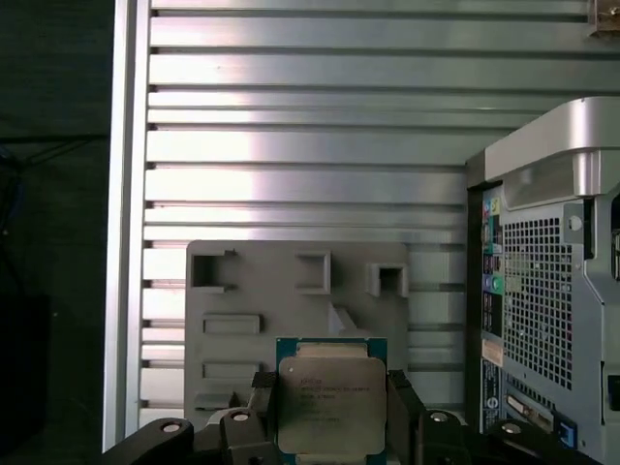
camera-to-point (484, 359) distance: 14 inches.
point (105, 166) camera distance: 49 inches.
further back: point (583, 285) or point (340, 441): Point (583, 285).
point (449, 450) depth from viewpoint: 4 inches.
